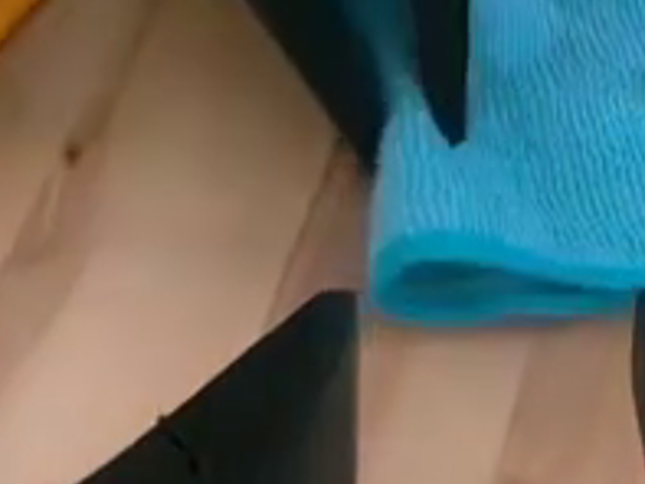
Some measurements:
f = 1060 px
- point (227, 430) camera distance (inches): 3.0
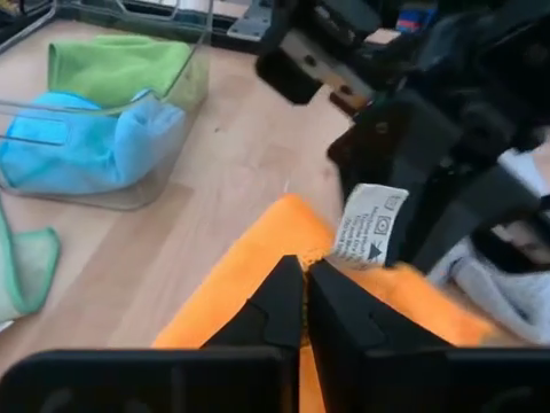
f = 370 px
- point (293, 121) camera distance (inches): 16.7
